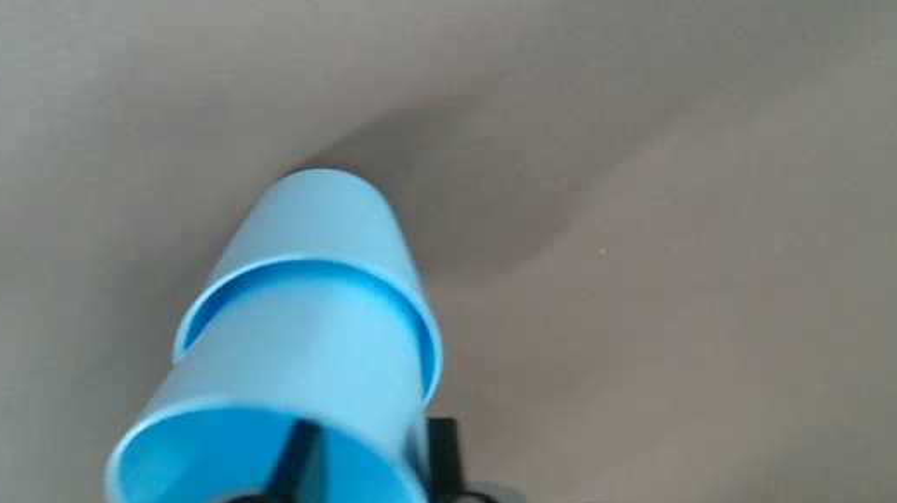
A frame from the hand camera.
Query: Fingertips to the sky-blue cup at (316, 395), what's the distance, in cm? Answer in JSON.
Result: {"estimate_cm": 4.4}
